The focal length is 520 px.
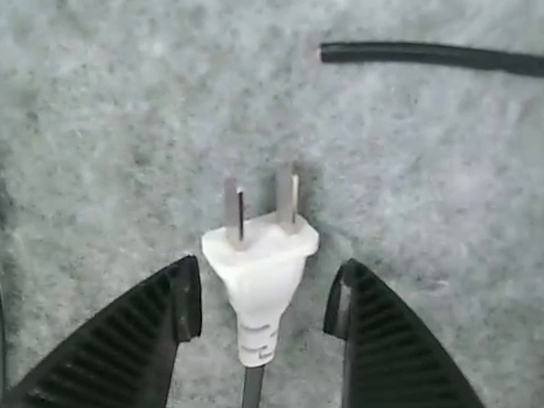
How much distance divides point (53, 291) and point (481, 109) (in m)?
0.113

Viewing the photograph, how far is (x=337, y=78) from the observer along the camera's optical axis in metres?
0.107

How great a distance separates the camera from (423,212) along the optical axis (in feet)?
0.394

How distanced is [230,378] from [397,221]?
66 millimetres

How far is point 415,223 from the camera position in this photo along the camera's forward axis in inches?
4.78

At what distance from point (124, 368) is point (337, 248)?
0.057 meters

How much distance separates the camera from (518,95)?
106mm

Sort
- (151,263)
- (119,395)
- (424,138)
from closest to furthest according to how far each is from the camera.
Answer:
1. (119,395)
2. (424,138)
3. (151,263)

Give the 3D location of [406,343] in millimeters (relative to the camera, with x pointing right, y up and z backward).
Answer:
(25, -26, -99)

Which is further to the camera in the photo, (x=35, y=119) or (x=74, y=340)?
(x=35, y=119)

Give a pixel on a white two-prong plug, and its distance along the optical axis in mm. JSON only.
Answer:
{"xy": [260, 250], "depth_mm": 112}

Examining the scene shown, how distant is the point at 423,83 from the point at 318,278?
0.052 metres

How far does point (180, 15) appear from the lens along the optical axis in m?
0.103

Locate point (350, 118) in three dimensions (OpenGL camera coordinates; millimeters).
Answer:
(16, 18, -111)

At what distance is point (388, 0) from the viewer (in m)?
0.099

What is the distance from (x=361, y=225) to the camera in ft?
0.402

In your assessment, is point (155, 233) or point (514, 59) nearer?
point (514, 59)

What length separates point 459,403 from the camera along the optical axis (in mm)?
86
